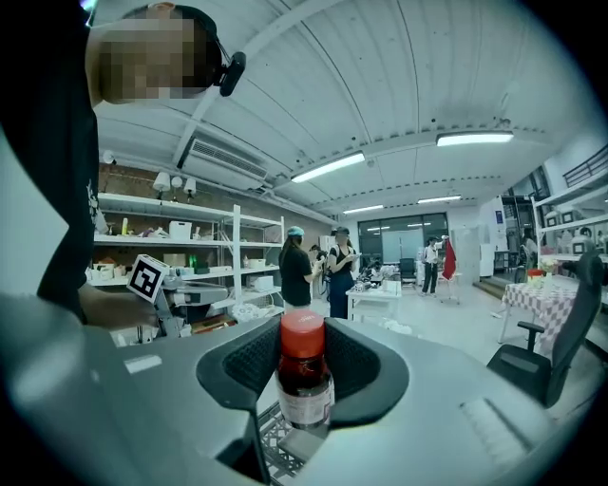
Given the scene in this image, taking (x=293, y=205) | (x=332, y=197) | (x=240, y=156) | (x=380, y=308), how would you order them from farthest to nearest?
(x=332, y=197), (x=293, y=205), (x=240, y=156), (x=380, y=308)

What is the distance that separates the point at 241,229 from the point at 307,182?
1789mm

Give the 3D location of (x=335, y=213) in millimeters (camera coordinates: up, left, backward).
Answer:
(1137, -1121, -5037)

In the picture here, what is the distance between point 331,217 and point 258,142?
396.0cm

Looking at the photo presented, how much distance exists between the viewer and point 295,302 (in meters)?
1.447

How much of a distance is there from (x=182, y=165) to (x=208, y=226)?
106.6 cm

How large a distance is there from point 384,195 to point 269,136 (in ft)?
10.360

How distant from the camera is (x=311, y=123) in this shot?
1525mm

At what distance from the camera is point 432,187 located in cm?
274.4

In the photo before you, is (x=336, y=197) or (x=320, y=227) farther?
(x=320, y=227)

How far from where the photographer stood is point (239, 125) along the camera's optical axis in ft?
4.694

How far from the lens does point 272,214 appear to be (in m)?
3.449

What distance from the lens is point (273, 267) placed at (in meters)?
2.520

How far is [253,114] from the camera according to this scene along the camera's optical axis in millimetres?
1295

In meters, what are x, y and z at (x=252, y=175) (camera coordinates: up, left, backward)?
(1.159, 0.873, -2.177)

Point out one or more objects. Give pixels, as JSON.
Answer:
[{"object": "bottle", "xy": [305, 375]}]

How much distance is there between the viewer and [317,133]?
169.4 centimetres

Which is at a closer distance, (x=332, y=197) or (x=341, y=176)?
(x=341, y=176)
